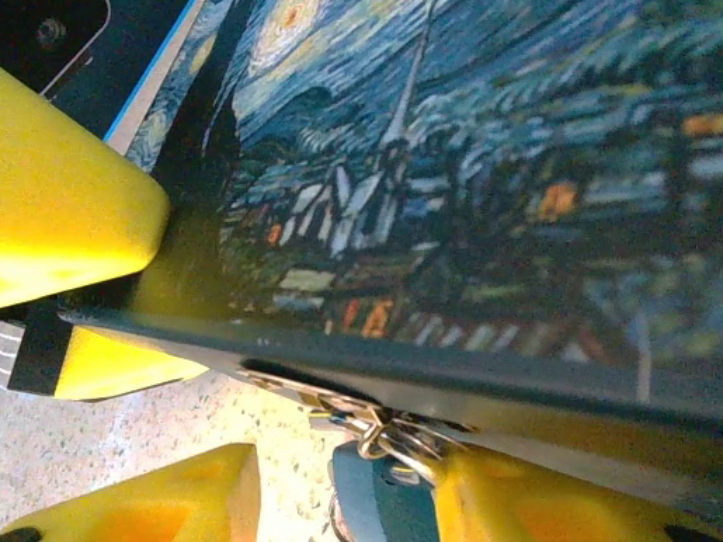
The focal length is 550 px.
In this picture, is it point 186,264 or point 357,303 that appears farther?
point 186,264

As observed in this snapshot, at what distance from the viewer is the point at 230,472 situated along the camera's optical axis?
7.8cm

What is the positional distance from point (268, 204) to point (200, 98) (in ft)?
0.179

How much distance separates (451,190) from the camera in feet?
0.161

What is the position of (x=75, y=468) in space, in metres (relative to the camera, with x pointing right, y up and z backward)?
(-0.135, -0.093, -0.251)

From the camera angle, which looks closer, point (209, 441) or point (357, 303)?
point (357, 303)

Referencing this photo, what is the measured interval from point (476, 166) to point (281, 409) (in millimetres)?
137

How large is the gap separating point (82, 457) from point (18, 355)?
0.113 meters

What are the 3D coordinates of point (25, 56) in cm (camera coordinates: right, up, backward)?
(-9.7, 6.2, -15.2)

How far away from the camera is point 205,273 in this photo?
0.075m

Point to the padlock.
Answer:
(388, 521)

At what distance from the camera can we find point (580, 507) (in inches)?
2.82

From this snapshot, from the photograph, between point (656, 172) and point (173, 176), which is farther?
point (173, 176)

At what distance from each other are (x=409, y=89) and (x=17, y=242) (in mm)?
58

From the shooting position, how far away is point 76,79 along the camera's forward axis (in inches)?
22.99

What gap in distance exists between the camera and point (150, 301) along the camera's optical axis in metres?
0.083

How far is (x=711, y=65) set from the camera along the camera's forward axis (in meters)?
0.037

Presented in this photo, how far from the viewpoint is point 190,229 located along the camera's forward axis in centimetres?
8.5
